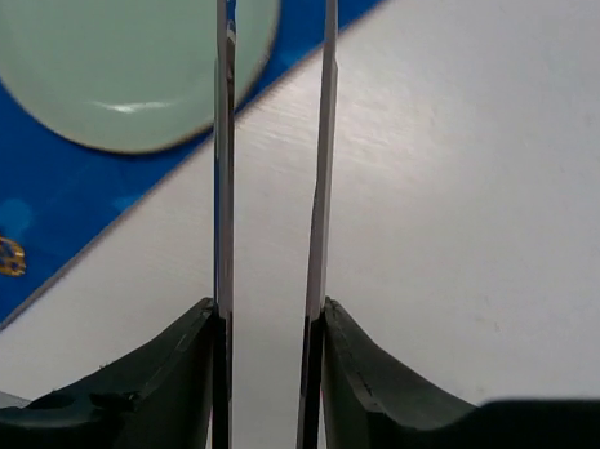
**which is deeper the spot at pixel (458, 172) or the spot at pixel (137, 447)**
the spot at pixel (458, 172)

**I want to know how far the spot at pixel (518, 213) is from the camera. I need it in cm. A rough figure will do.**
approximately 36 centimeters

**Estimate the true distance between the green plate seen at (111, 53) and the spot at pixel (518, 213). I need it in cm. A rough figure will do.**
approximately 30 centimeters

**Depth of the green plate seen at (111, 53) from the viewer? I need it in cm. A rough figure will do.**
approximately 35 centimeters

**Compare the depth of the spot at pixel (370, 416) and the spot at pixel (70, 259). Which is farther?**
the spot at pixel (70, 259)

